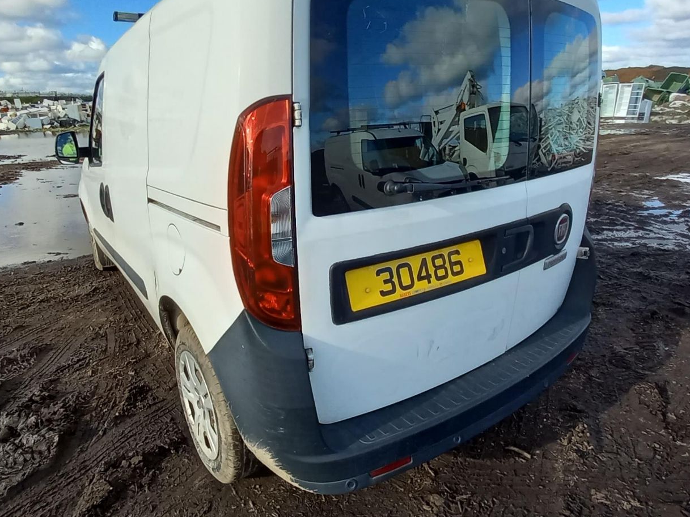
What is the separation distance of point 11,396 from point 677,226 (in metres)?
7.66

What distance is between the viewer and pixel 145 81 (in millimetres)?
2521

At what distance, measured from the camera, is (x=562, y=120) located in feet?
7.82

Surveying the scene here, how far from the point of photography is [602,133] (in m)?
19.5

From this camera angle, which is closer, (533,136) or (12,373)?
(533,136)

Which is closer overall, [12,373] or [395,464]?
[395,464]

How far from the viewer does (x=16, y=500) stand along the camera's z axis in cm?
214

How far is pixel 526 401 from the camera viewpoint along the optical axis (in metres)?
2.29

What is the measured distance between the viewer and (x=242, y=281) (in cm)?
163

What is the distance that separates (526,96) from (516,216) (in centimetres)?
51

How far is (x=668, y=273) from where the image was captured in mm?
5114

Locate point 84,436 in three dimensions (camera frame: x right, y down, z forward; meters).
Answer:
(-1.46, 0.99, 2.59)

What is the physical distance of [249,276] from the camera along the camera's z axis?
1611 millimetres

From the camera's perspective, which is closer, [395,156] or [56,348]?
[395,156]

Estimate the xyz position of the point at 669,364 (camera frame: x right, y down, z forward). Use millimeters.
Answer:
(2113, 695, 3475)

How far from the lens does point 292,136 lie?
1505mm

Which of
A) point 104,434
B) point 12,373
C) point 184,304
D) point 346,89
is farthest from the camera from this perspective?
point 12,373

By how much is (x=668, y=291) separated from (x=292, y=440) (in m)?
4.22

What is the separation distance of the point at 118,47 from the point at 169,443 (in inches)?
107

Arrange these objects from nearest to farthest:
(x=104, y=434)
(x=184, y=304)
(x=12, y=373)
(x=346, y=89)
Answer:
(x=346, y=89)
(x=184, y=304)
(x=104, y=434)
(x=12, y=373)

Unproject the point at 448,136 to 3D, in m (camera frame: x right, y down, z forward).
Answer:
(0.38, -0.46, 1.86)

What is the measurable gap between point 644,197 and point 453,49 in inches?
320

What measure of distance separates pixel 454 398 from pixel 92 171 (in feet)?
12.2
